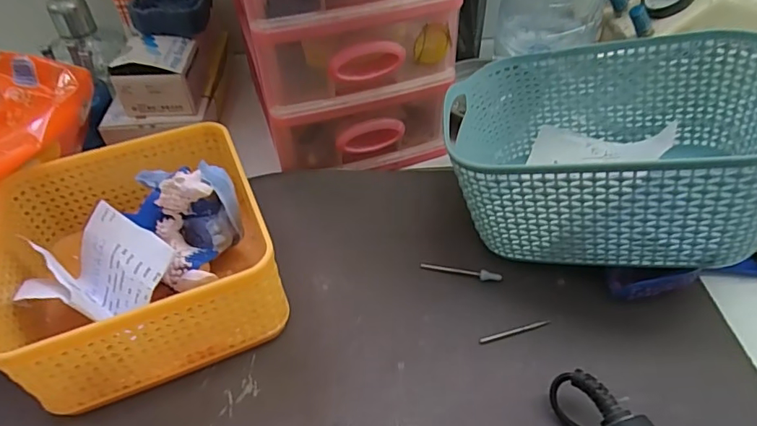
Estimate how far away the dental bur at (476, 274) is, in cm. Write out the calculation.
Edges: (421, 263), (502, 280)
True size ≈ 5.1 cm
Size in pixels = √((502 − 421)² + (280 − 263)²) = 83 px
Focal length ≈ 500 px
Depth = focal length × true size ÷ size in pixels = 500 × 5.1 ÷ 83 = 30.7 cm
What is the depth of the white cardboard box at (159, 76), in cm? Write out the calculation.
Edges: (107, 67), (208, 66)
True size ≈ 7.9 cm
Size in pixels = √((208 − 107)² + (67 − 66)²) = 101 px
Depth = focal length × true size ÷ size in pixels = 500 × 7.9 ÷ 101 = 39.1 cm
